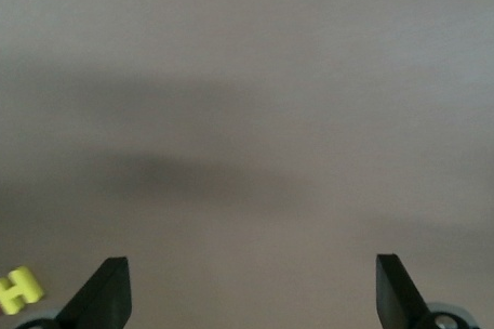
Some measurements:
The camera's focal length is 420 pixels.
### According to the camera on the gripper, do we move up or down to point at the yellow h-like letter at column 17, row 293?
Shift down.

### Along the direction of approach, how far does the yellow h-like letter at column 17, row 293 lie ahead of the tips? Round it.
0.17m more.

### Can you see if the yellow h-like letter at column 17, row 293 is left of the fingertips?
Yes

